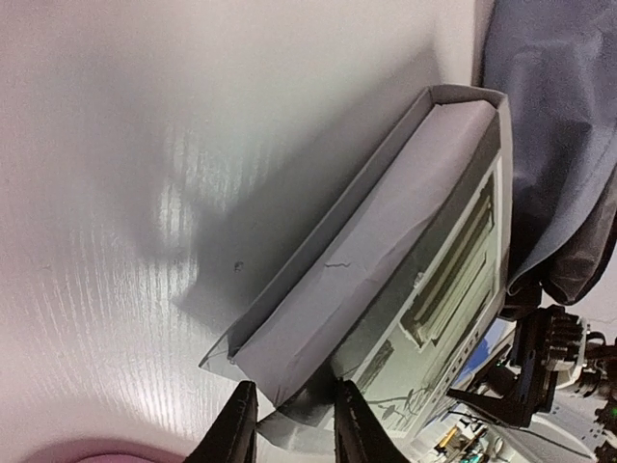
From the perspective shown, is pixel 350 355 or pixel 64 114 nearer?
pixel 64 114

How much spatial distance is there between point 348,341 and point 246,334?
41 mm

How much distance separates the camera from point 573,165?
0.414ft

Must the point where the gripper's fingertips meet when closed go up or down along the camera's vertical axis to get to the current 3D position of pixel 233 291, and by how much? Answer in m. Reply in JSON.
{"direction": "up", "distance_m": 0.025}

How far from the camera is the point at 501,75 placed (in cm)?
14.3

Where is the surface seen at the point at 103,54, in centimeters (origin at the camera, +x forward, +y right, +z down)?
(6.9, -5.3, -4.6)

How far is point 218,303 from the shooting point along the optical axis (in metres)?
0.127

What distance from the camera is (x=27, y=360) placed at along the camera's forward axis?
0.284 ft

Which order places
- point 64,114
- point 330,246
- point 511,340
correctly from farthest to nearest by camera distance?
point 511,340
point 330,246
point 64,114

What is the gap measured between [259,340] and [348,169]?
0.250ft

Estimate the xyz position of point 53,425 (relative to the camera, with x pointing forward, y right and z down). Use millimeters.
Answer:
(102, -115, 93)

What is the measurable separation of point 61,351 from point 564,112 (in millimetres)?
247

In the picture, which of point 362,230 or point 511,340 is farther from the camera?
point 511,340

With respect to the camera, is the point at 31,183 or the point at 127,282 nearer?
the point at 31,183

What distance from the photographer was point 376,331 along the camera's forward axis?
0.101 metres

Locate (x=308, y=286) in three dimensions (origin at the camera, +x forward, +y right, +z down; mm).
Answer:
(112, 3, 21)

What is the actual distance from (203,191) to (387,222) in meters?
0.062

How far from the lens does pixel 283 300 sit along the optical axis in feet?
0.380

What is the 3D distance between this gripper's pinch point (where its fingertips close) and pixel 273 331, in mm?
23

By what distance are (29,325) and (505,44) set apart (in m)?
0.247

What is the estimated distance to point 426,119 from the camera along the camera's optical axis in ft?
0.422

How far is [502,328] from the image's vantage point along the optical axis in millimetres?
497

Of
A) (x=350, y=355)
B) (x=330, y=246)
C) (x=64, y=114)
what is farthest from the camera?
(x=330, y=246)

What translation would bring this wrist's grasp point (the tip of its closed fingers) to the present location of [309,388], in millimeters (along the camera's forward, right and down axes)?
(-6, 2, -4)

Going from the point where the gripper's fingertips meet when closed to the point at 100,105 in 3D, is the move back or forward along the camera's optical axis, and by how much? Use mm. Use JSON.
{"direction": "back", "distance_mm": 19}

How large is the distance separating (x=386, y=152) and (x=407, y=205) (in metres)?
0.030

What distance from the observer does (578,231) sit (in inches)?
9.85
